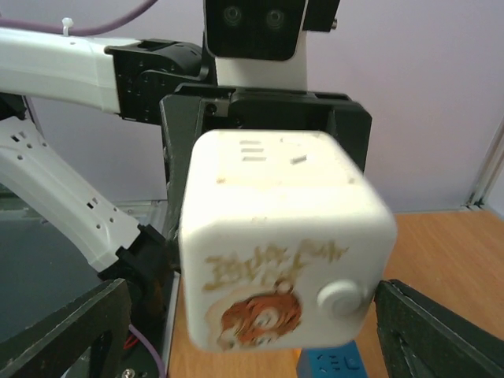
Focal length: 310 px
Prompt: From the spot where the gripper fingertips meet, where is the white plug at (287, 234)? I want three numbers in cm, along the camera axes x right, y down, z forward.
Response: (0.9, -2.2, -2.0)

